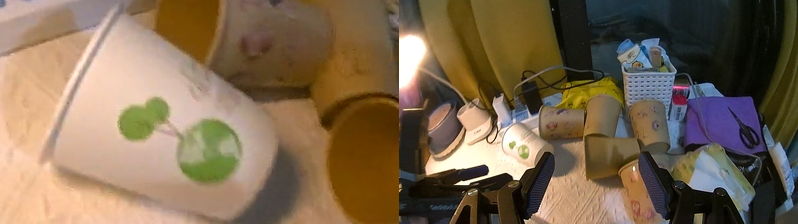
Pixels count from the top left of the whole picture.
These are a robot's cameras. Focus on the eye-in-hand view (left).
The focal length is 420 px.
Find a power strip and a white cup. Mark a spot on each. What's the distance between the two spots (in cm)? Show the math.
Power strip: pixel (4, 11), depth ≈ 17.8 cm
White cup: pixel (165, 141), depth ≈ 14.7 cm
Offset in the image plane ≈ 10.5 cm
Depth offset = 17.8 - 14.7 = 3.1 cm
Straight-line distance = sqrt(offset in the image plane^2 + depth offset^2) = sqrt(10.5^2 + 3.1^2) = 10.9 cm
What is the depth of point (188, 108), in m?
0.150
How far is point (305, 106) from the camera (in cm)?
26.7
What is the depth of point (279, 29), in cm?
20.6
